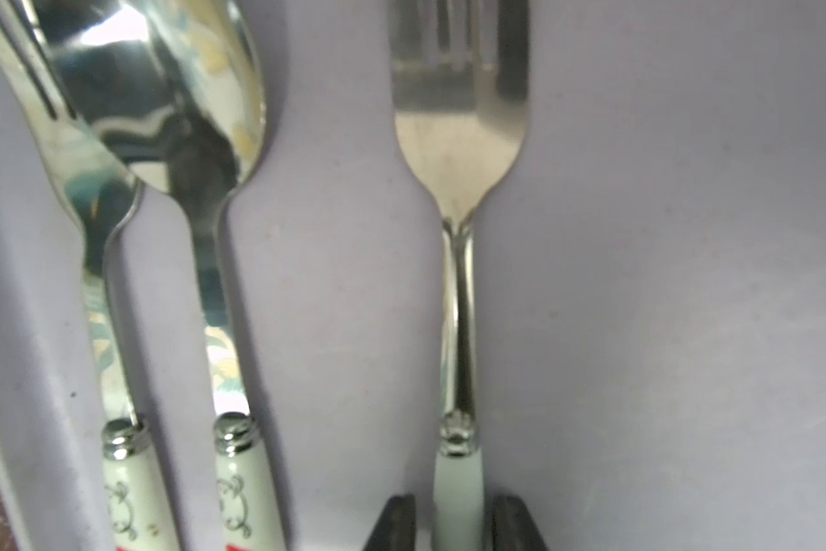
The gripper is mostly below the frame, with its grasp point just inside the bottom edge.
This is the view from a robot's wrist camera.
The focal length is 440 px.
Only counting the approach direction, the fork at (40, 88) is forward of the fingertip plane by 2.7 centimetres.
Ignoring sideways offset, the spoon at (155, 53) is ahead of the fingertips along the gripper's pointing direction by 1.5 centimetres.
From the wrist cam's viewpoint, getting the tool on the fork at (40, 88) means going up.
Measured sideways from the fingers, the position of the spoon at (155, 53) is 4.8 centimetres to the left.
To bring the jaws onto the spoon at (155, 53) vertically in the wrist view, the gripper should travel 8.5 centimetres up.
